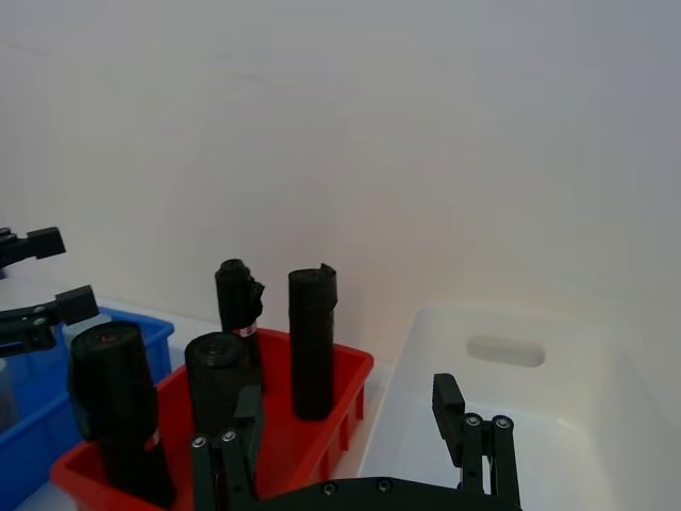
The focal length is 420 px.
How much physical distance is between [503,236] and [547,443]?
21.6cm

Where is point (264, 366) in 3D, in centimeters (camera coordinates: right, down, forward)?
(-8.5, 12.8, 48.5)

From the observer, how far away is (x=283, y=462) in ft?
1.313

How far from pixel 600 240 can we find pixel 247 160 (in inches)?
16.39

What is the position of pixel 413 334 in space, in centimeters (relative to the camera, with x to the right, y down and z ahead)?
(7.6, 7.9, 42.1)

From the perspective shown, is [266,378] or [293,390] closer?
[293,390]

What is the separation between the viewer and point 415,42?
428mm

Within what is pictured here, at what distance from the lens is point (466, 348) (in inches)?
18.21

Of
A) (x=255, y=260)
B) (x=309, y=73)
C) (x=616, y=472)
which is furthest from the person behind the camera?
(x=255, y=260)

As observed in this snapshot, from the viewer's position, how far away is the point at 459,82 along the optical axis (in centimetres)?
42.5

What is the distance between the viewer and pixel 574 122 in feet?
1.315

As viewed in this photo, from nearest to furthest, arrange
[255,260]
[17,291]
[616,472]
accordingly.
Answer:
[616,472], [255,260], [17,291]

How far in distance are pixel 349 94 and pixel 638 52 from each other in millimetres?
272

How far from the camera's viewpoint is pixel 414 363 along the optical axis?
1.450 ft

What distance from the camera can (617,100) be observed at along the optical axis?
38.3cm

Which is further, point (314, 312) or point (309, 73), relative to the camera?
point (309, 73)

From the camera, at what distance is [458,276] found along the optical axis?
490mm

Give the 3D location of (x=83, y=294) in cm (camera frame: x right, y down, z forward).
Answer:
(-14.3, 2.2, 23.4)

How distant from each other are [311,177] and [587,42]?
12.24 inches

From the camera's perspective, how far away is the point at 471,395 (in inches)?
18.53

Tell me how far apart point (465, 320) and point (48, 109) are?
684 mm

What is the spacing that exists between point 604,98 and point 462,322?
256 mm

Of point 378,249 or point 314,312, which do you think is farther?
point 378,249
